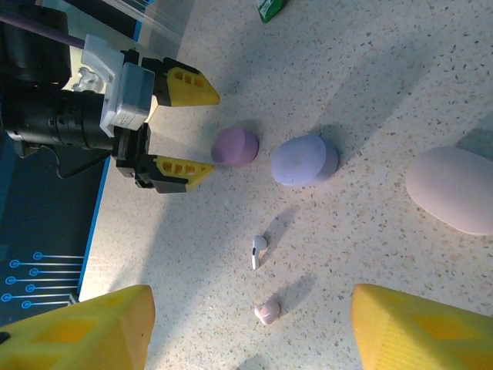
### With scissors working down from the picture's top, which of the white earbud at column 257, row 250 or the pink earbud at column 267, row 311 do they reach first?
The white earbud.

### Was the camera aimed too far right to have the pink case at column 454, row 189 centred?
No.

